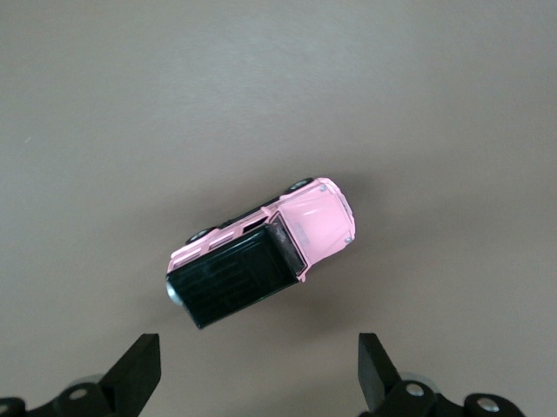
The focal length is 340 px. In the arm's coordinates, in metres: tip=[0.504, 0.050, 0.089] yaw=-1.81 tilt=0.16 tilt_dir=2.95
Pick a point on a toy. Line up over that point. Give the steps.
Toy: pixel (237, 262)
Going straight down, the gripper lands at: (263, 298)
Error right in the image ≈ -0.015 m
Error up in the image ≈ 0.023 m
Image right, in the arm's axes = (cos(yaw), sin(yaw)) = (cos(-1.81), sin(-1.81)) = (-0.237, -0.972)
Image up, in the arm's axes = (-sin(yaw), cos(yaw)) = (0.972, -0.237)
Move = error right · image right + error up · image up = -0.015 · (-0.237, -0.972) + 0.023 · (0.972, -0.237) = (0.026, 0.009) m
Goal = tip + move = (0.504, 0.050) + (0.026, 0.009) = (0.530, 0.059) m
Distance to move = √(0.026² + 0.009²) = 0.028 m
Lined up before moving (within 0.02 m)? 0.028 ≥ 0.02, so no
